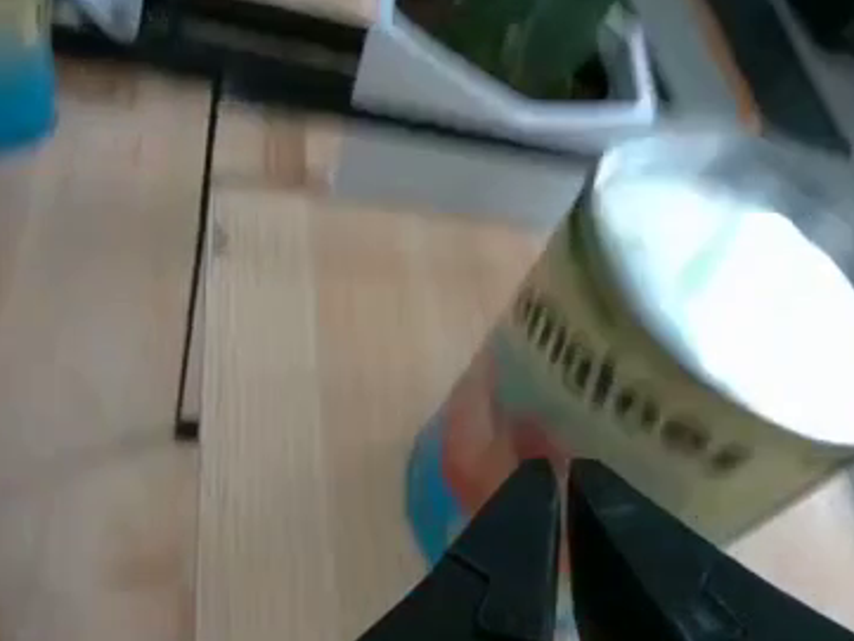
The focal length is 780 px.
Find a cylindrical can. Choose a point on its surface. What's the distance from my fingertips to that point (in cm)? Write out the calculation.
Where the fingertips would meet: at (580, 505), depth ≈ 10.9 cm
Cylindrical can: at (706, 358), depth ≈ 11.4 cm
Forward = object depth - fingertip depth = 11.4 - 10.9 = 0.5 cm
Right of the fingertips ≈ 1.9 cm
Down from the fingertips ≈ -2.1 cm
Straight-line distance = √(forward² + right² + down²) = √(0.5² + 1.9² + (-2.1)²) = 2.9 cm
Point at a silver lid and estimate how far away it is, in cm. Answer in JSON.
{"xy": [770, 294], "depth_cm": 13.0}
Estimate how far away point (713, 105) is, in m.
2.384
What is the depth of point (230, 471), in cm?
17.5
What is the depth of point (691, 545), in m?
0.078
